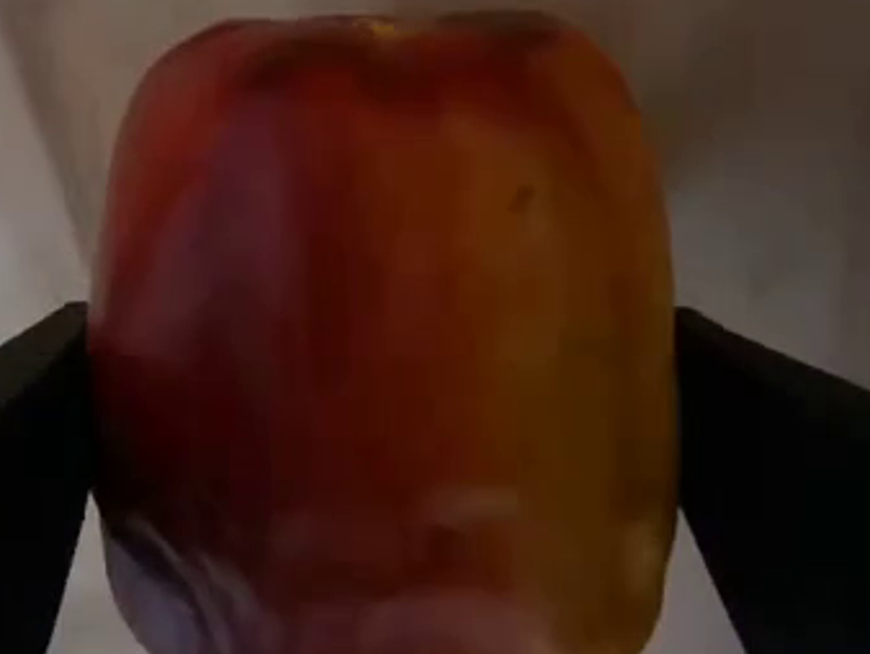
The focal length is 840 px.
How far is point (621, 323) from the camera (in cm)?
8.2
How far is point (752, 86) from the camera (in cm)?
12.0
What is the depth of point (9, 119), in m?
0.160
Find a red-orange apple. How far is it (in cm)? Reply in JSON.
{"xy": [389, 305], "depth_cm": 7.6}
